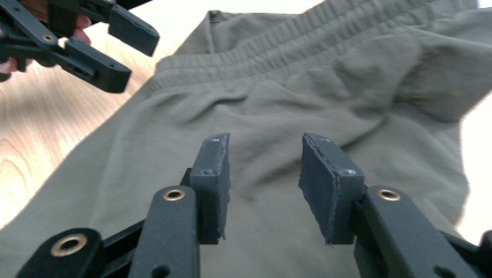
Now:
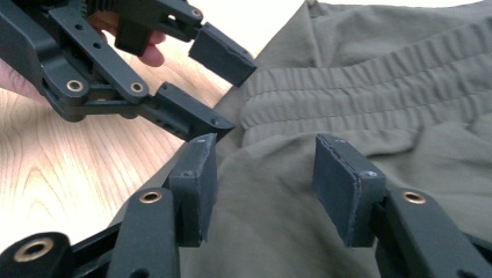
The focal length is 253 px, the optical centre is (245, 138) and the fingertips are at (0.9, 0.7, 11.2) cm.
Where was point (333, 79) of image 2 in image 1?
[220, 60]
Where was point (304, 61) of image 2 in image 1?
[203, 52]
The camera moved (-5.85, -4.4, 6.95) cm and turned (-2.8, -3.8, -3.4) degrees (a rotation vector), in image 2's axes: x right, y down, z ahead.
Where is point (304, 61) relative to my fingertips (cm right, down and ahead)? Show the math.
In image 1: (203, 52)
Lens distortion: small
Without the rotation = (203, 52) rotated by (2.8, 3.8, 3.4) degrees = (225, 37)
Parallax in x = 225 - 304 = -79 px
Pixels from centre = 225 - 245 = -20 px
Depth = (focal length × move right - pixels from centre × move ahead) / parallax = (253 × (-5.85) - (-20) × 6.95) / (-79) = (-1480.05 - (-139)) / (-79) = -1341.05 / (-79) = 17.0 cm
Right of the camera = (x - centre x) × depth / focal length = (304 - 245) × 17.0 / 253 = 4.0 cm
Down from the camera = (y - centre y) × depth / focal length = (61 - 138) × 17.0 / 253 = -5.2 cm
Offset = (right, down, depth) - fingertips = (4.0, -5.2, 17.0) - (0.9, 0.7, 11.2) = (3.1, -5.9, 5.8) cm
Between the fingers? no
